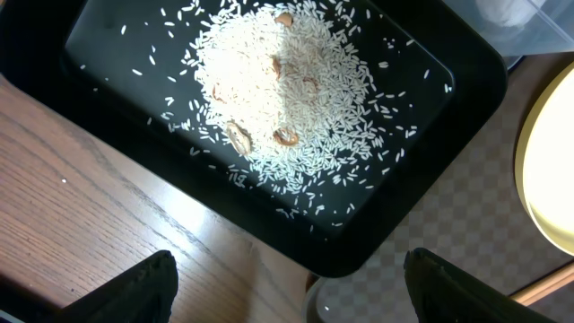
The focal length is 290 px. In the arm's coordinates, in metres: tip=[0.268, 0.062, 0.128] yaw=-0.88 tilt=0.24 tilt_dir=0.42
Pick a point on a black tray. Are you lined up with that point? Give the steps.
Black tray: at (42, 59)
Spot straight below the gripper: (277, 165)
Error right in the image ~ -0.157 m
Error up in the image ~ 0.077 m
Image right, in the arm's axes = (cos(yaw), sin(yaw)) = (cos(-0.88), sin(-0.88)) = (0.637, -0.771)
Image up, in the arm's axes = (-sin(yaw), cos(yaw)) = (0.771, 0.637)
Move = error right * image right + error up * image up = -0.157 * (0.637, -0.771) + 0.077 * (0.771, 0.637) = (-0.041, 0.170) m
Target = tip + move = (0.268, 0.062) + (-0.041, 0.170) = (0.227, 0.232) m
Distance to move = sqrt((-0.041)**2 + 0.170**2) = 0.175 m
Lined up (within 0.02 m)? 0.175 >= 0.02, so no
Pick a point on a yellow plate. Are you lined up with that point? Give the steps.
Yellow plate: at (544, 148)
Spot straight below the gripper: (277, 165)
Error right in the image ~ 0.215 m
Error up in the image ~ 0.013 m
Image right, in the arm's axes = (cos(yaw), sin(yaw)) = (cos(-0.88), sin(-0.88)) = (0.637, -0.771)
Image up, in the arm's axes = (-sin(yaw), cos(yaw)) = (0.771, 0.637)
Move = error right * image right + error up * image up = 0.215 * (0.637, -0.771) + 0.013 * (0.771, 0.637) = (0.147, -0.157) m
Target = tip + move = (0.268, 0.062) + (0.147, -0.157) = (0.415, -0.095) m
Distance to move = sqrt(0.147**2 + (-0.157)**2) = 0.215 m
Lined up (within 0.02 m)? 0.215 >= 0.02, so no
